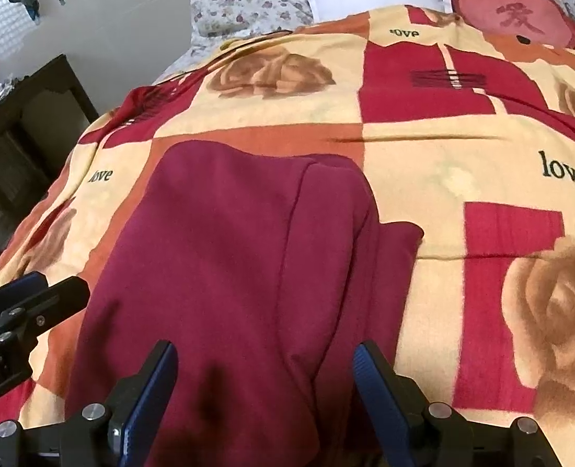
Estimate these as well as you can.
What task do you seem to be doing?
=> Folding clothes
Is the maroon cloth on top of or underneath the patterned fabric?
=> On
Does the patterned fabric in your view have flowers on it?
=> Yes, it does.
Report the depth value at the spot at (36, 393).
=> It's about 207 millimeters away.
